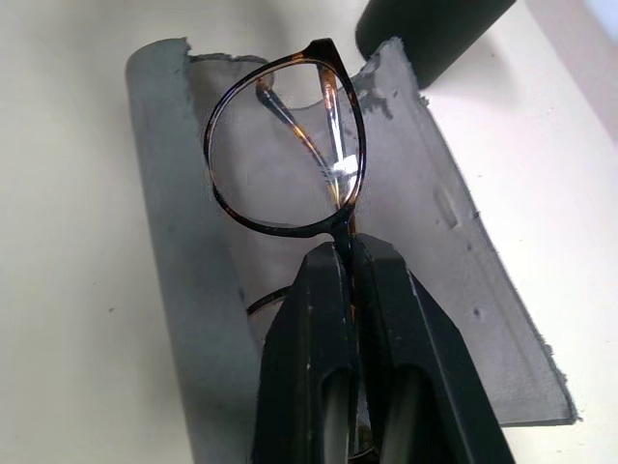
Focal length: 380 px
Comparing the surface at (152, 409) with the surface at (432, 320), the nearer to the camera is the surface at (432, 320).
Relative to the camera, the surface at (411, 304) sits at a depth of 67 mm.
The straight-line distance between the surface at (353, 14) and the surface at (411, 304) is 259 mm.
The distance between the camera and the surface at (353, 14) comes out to 266 mm.
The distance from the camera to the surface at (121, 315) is 113 mm.
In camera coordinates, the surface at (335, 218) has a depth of 103 mm.
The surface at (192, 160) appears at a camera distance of 123 mm.
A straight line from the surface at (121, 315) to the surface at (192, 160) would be 52 mm long.
